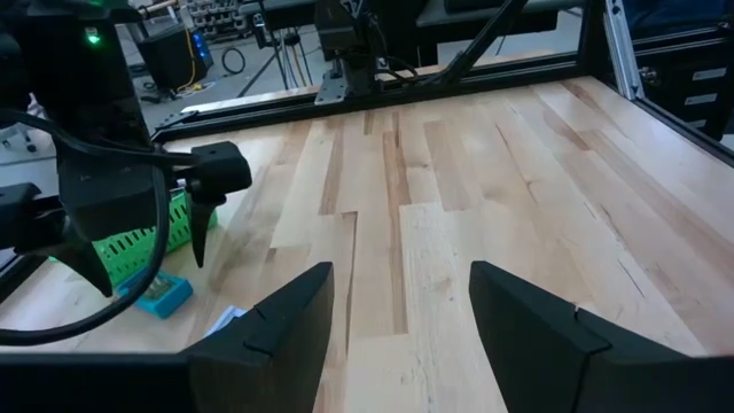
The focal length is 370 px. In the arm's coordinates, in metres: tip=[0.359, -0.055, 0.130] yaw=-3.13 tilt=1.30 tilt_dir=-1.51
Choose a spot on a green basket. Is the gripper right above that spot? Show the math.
Green basket: pixel (123, 250)
Going straight down, the gripper lands: below the image
Gap right in the image ≈ -0.267 m
Gap up in the image ≈ 0.182 m
Image right, in the arm's axes = (cos(yaw), sin(yaw)) = (cos(-3.13), sin(-3.13)) = (-1.000, -0.012)
Image up, in the arm's axes = (-sin(yaw), cos(yaw)) = (0.012, -1.000)
Move = gap right * image right + gap up * image up = -0.267 * (-1.000, -0.012) + 0.182 * (0.012, -1.000) = (0.269, -0.179) m
New position = tip + move = (0.359, -0.055) + (0.269, -0.179) = (0.628, -0.234) m
Distance to move = sqrt(0.269^2 + (-0.179)^2) = 0.323 m
Lined up (within 0.02 m)? 0.323 >= 0.02, so no
